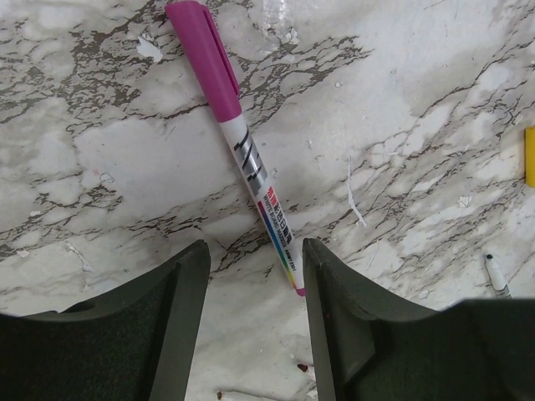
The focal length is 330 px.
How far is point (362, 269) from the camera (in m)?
0.193
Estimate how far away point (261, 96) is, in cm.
13.5
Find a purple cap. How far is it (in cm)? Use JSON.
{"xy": [192, 21], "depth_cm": 10.9}
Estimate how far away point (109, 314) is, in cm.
6.5
